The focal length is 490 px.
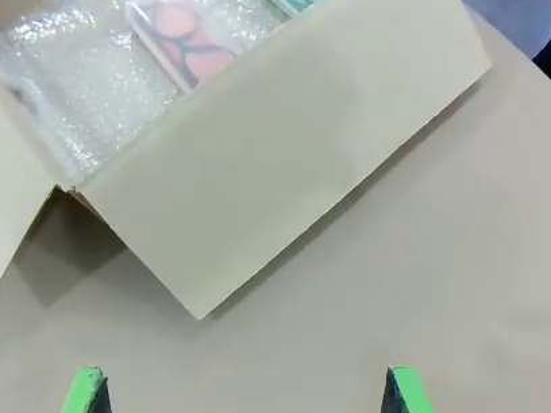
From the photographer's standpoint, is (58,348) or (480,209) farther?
(480,209)

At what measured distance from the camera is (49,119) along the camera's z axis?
0.40 m

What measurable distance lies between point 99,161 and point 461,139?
1.025 ft

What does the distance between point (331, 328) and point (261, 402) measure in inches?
3.06

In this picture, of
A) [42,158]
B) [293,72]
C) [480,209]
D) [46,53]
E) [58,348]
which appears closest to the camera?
[42,158]

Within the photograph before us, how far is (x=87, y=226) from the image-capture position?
1.281 feet

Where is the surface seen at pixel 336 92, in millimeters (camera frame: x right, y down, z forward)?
(44, -84, 349)

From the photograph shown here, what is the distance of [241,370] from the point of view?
353 millimetres

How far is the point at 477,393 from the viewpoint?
1.119ft

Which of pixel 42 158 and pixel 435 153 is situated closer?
pixel 42 158

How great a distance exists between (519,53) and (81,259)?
0.46 m

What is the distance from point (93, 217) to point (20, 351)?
5.13 inches

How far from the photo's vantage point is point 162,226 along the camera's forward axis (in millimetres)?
319

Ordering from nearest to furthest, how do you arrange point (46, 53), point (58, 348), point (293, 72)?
point (293, 72), point (58, 348), point (46, 53)

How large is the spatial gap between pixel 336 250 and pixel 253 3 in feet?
0.81

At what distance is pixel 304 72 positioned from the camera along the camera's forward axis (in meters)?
0.34

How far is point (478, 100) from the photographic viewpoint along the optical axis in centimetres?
41.9

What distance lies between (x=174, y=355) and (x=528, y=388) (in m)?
0.29

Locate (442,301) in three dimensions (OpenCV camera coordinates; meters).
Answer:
(0.131, 0.073, 0.364)

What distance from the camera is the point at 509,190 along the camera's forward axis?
0.39 m

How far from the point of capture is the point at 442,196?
391 millimetres

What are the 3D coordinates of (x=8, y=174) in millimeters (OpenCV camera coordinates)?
(-183, -25, 303)

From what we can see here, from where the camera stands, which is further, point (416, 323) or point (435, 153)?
point (435, 153)
